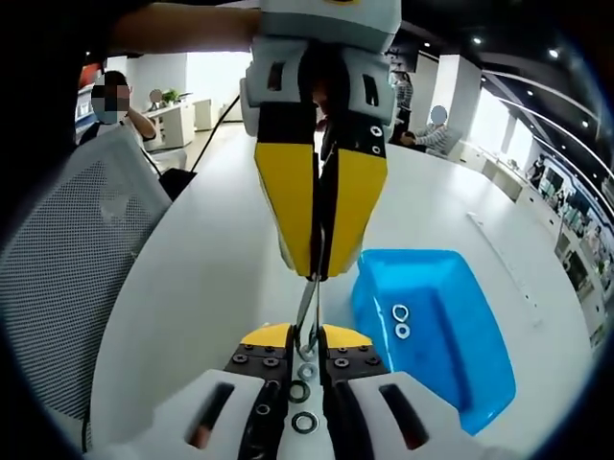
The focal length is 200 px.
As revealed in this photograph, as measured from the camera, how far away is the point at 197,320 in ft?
0.475

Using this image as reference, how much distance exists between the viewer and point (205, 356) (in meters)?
0.123

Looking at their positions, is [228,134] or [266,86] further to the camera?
[228,134]

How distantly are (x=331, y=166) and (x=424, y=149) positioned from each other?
219.5cm

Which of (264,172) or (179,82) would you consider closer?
(264,172)

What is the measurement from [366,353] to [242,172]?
0.359 m

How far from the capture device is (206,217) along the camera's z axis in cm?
24.9

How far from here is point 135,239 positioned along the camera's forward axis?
0.665 feet

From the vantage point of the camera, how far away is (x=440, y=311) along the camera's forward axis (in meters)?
0.169

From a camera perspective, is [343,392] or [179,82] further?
[179,82]

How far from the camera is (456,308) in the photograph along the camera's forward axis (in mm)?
156

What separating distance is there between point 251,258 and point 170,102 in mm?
3772

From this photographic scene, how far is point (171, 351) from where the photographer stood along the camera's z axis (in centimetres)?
11.7

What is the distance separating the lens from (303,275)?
69 mm

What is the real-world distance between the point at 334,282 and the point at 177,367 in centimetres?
16.6

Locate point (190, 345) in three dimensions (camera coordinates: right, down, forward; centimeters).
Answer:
(-9.6, 9.1, 12.7)

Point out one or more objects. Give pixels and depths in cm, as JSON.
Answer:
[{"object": "blue container", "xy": [460, 287], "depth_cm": 15.7}]

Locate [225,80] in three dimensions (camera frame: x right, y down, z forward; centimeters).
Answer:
(-167.8, -314.0, 298.7)
